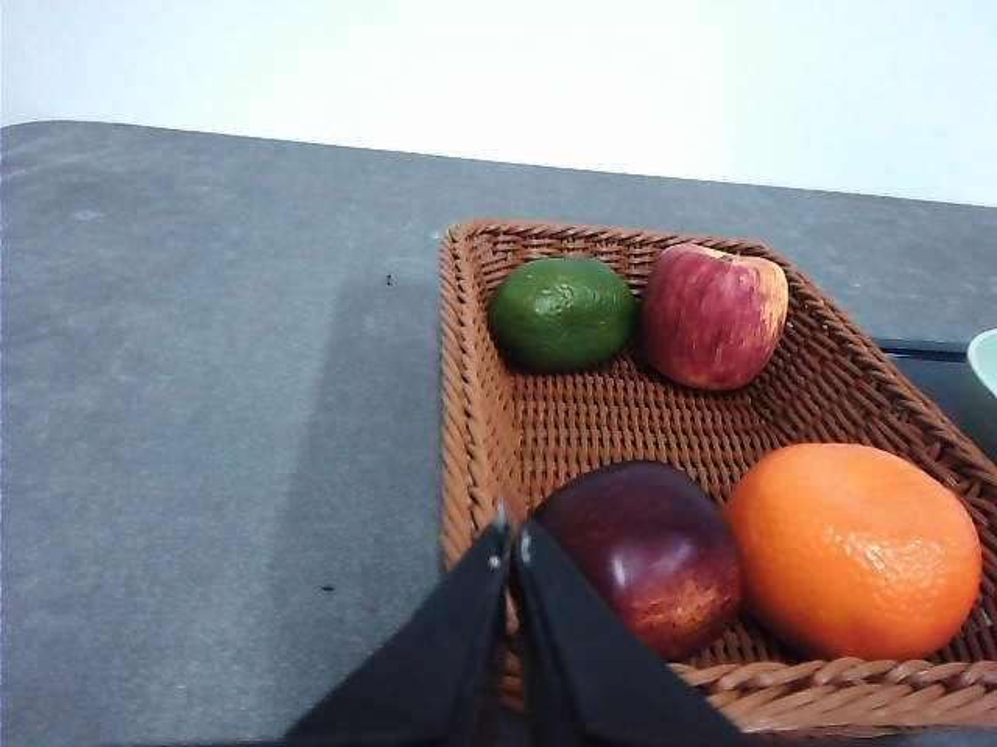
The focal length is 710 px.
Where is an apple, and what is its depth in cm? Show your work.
Position in the image: (714, 304)
Edge pixels: (643, 305), (780, 332)
Size in pixels = √((780 - 643)² + (332 - 305)²) = 140 px
Actual size ≈ 6.7 cm
Depth = focal length × actual size / size in pixels = 710 × 6.7 / 140 = 34.0 cm
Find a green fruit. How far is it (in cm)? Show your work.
Position in the image: (563, 312)
Edge pixels: (562, 257), (562, 371)
Size in pixels = 371 - 257 = 114 px
Actual size ≈ 5.7 cm
Depth = focal length × actual size / size in pixels = 710 × 5.7 / 114 = 35.5 cm
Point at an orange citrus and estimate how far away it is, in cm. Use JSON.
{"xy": [863, 561], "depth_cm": 20.7}
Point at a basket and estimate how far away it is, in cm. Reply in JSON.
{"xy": [524, 431], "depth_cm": 32.6}
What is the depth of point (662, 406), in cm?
35.8
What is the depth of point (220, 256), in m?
0.465
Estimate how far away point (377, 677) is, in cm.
7.8
